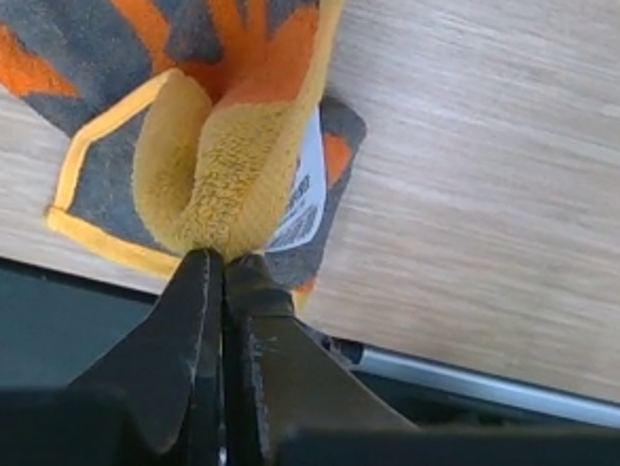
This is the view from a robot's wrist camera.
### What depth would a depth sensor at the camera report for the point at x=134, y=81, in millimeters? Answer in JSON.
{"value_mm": 306}

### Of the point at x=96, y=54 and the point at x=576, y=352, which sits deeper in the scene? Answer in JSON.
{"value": "point at x=576, y=352"}

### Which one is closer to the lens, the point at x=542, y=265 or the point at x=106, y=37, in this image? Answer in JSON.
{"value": "point at x=106, y=37"}

